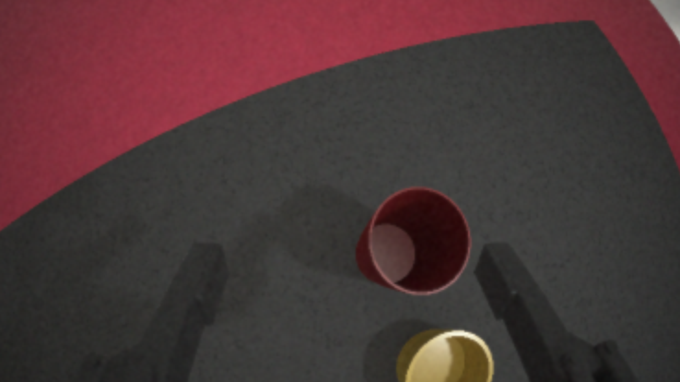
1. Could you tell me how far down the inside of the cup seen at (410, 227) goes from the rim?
About 0.09 m.
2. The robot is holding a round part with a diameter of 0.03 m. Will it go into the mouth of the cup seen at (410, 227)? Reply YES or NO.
YES.
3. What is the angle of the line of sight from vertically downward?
About 17°.
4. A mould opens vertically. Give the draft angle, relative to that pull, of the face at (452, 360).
About 90°.
